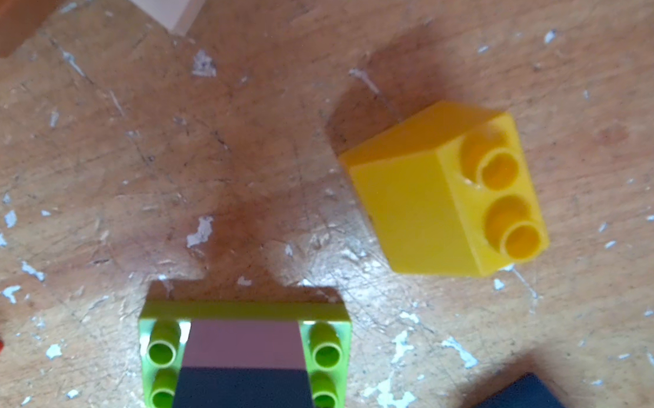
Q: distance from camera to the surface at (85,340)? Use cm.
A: 11.7 cm
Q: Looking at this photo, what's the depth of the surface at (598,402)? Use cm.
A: 15.9 cm
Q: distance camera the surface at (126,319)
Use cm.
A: 11.7 cm
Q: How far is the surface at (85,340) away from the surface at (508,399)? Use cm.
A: 14.1 cm
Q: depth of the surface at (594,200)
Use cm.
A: 13.4 cm
